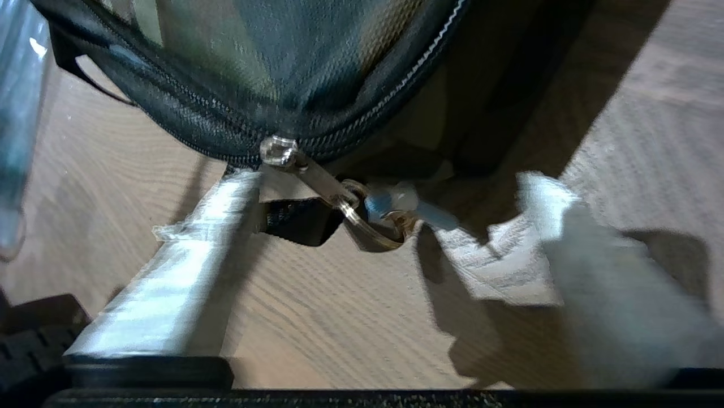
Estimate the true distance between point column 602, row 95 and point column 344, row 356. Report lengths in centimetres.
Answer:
23.1
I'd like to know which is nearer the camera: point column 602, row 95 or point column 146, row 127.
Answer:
point column 602, row 95
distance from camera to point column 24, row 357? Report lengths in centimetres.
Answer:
31.0
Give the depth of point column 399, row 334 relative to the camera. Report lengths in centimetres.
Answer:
24.4
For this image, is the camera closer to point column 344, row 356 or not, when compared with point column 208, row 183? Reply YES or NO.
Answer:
YES
